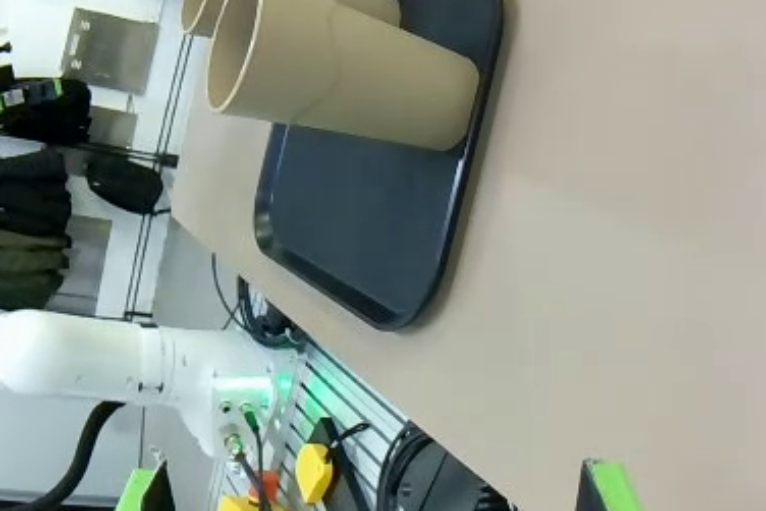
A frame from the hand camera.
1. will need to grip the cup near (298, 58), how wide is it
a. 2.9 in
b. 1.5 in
a. 2.9 in
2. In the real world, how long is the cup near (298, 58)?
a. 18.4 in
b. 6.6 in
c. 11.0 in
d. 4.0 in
b. 6.6 in
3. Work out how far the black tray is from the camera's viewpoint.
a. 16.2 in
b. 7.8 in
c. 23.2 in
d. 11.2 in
c. 23.2 in
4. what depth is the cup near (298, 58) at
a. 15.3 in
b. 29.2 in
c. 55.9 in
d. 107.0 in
a. 15.3 in
